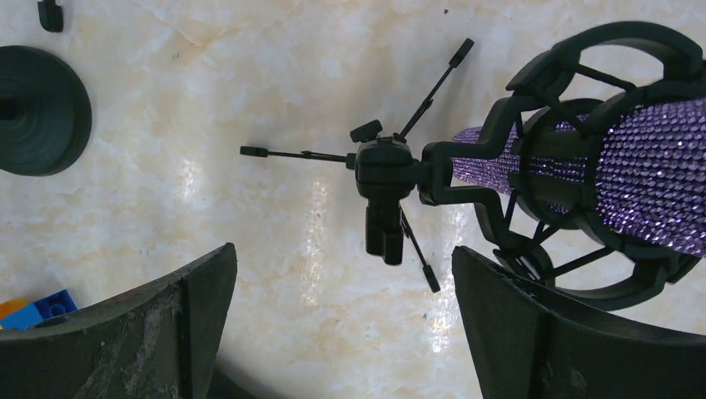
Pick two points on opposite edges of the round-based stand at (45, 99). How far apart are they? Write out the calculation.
Real span ≈ 10.2 cm
Endpoints: (45, 52), (45, 174)
Span in the image = 174 - 52 = 122 px
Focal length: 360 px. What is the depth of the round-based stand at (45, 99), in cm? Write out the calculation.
Distance = focal length * real span / span in the image = 360 * 10.2 / 122 = 30.1 cm
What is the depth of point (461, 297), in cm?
13.4
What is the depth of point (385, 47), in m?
0.286
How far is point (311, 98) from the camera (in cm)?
29.5
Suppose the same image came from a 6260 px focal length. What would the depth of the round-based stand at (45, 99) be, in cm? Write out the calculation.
Distance = focal length * real span / span in the image = 6260 * 10.2 / 122 = 523.4 cm
